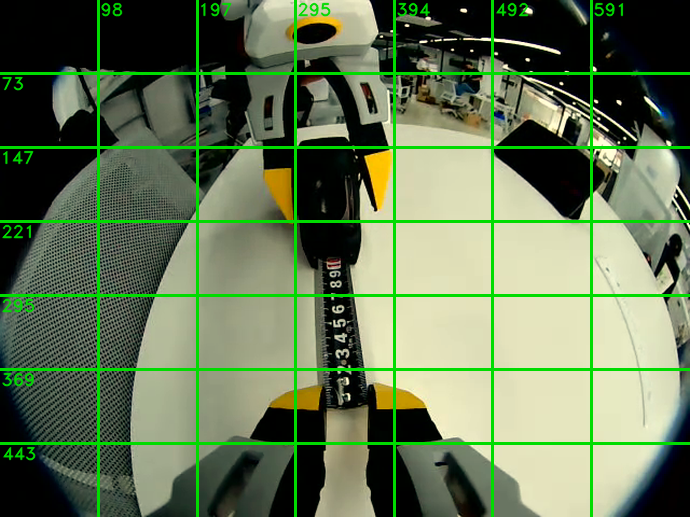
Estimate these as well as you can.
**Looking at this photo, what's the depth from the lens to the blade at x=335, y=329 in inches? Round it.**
Depth: 5 inches.

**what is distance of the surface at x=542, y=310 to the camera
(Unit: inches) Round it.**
Roughly 6 inches.

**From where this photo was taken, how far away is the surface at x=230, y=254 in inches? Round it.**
About 8 inches.

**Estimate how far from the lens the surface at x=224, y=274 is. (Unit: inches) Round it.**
Close to 7 inches.

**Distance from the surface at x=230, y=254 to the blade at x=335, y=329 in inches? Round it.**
I'd say 5 inches.

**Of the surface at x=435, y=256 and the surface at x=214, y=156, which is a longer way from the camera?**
My answer is the surface at x=214, y=156.

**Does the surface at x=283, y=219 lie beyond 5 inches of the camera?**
Yes

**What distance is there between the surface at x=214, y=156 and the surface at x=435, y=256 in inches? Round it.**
Best guess: 61 inches.

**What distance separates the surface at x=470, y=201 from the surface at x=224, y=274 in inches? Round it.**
Somewhere around 11 inches.

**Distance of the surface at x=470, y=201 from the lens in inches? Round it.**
Around 10 inches.

